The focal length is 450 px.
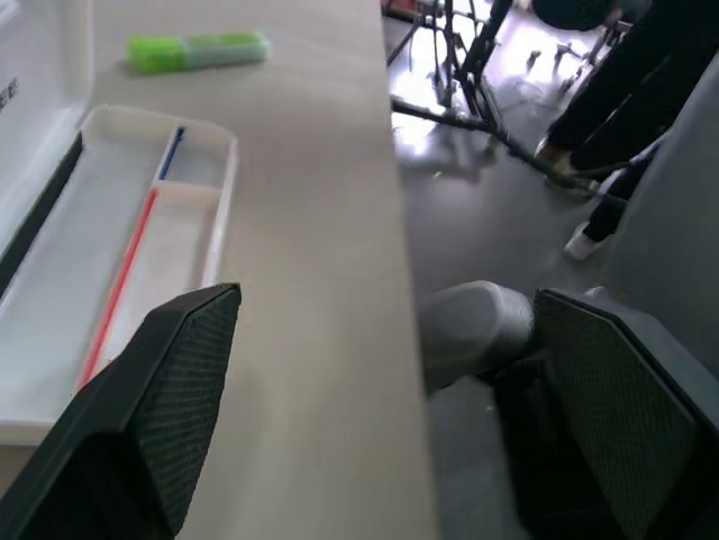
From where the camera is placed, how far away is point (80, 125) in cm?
23.3

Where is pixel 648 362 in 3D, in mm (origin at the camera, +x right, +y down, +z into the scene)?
(45, 14, 68)

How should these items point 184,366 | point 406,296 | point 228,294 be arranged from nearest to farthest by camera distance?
1. point 184,366
2. point 228,294
3. point 406,296

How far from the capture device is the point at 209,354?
0.267 feet

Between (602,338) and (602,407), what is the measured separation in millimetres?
12

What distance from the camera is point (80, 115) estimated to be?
0.769ft

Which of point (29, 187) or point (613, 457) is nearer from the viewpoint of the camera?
point (613, 457)

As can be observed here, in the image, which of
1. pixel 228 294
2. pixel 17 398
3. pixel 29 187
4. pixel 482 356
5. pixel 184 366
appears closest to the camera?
pixel 184 366

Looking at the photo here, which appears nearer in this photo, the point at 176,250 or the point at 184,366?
the point at 184,366

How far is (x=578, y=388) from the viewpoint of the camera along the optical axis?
0.278ft

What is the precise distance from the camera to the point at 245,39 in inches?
13.50

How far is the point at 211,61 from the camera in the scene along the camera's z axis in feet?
1.07

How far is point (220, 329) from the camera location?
0.09 m

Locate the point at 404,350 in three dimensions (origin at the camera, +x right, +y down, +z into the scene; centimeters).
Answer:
(2.3, 3.9, 22.4)

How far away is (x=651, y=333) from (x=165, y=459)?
0.08m

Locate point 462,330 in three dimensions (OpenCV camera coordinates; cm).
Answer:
(10.5, 5.8, 45.1)

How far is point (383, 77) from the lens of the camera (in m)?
0.40

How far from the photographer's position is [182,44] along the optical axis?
0.31m

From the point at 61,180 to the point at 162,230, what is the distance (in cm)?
5.4

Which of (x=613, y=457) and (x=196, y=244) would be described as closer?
(x=613, y=457)

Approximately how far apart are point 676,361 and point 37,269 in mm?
222

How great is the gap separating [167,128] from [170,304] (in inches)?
8.51

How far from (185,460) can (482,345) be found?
1.299 feet
